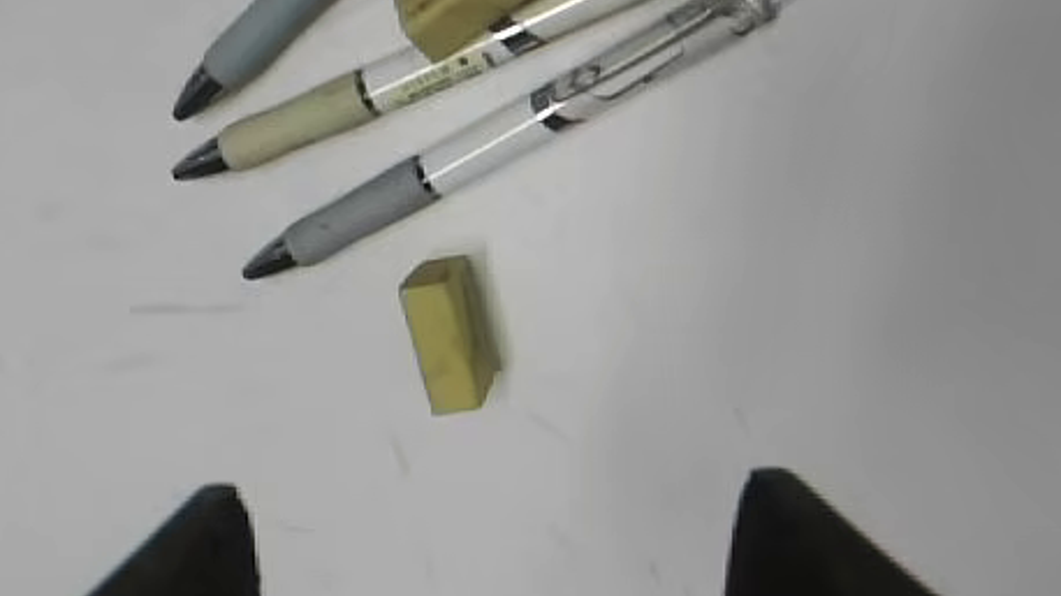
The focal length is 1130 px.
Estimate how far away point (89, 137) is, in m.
0.277
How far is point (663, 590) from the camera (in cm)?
29.2
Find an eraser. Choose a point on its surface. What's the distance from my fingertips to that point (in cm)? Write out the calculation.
Where the fingertips would meet: at (495, 566), depth ≈ 12.1 cm
Eraser: at (450, 337), depth ≈ 25.6 cm
Forward = object depth − fingertip depth = 25.6 − 12.1 = 13.5 cm
Right of the fingertips ≈ -1.1 cm
Down from the fingertips ≈ -2.3 cm
Total distance = √(forward² + right² + down²) = √(13.5² + (-1.1)² + (-2.3)²) = 13.7 cm
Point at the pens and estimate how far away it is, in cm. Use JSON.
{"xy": [455, 165], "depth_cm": 25.9}
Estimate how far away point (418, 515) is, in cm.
29.7
